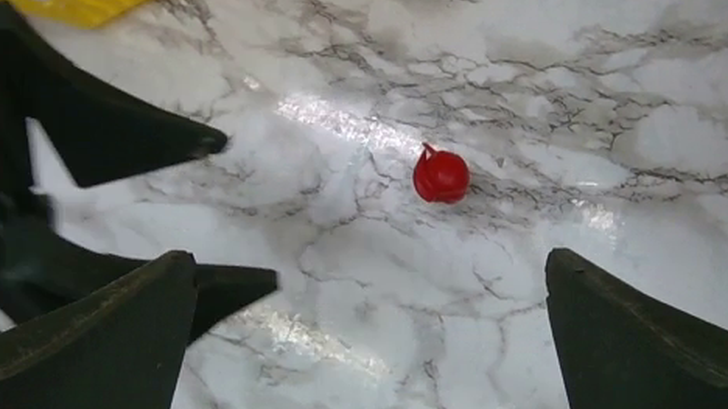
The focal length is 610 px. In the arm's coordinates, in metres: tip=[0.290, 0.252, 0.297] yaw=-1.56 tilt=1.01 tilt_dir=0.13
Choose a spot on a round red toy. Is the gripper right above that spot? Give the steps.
Round red toy: at (442, 178)
Going straight down, the gripper lands at: (457, 262)
Error right in the picture ≈ -0.004 m
Error up in the picture ≈ 0.054 m
Picture right, in the arm's axes = (cos(yaw), sin(yaw)) = (cos(-1.56), sin(-1.56)) = (0.011, -1.000)
Picture up, in the arm's axes = (-sin(yaw), cos(yaw)) = (1.000, 0.011)
Move = error right × picture right + error up × picture up = -0.004 × (0.011, -1.000) + 0.054 × (1.000, 0.011) = (0.054, 0.005) m
New position = tip + move = (0.290, 0.252) + (0.054, 0.005) = (0.344, 0.257) m
Distance to move = √(0.054² + 0.005²) = 0.054 m
Lined up (within 0.02 m)? 0.054 ≥ 0.02, so no
